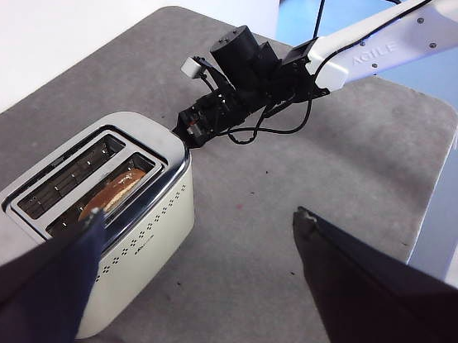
end effector move to the toaster at x=86, y=219 (L/R, U/D, F/B)	Left by 36 millimetres; up by 8 millimetres; back by 11 millimetres.
